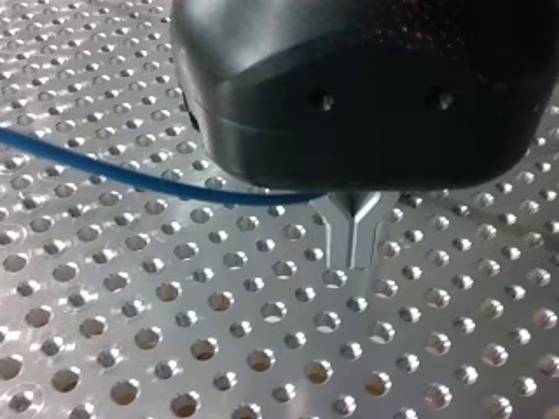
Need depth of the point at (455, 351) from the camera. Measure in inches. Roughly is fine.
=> roughly 7 in
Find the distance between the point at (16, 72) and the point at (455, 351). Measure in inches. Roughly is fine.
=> roughly 10 in
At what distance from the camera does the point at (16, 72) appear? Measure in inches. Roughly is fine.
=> roughly 12 in
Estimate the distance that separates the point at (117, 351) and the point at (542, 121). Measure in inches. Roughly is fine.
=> roughly 9 in
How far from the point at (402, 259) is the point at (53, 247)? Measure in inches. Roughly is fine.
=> roughly 5 in
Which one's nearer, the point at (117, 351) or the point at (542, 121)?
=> the point at (117, 351)
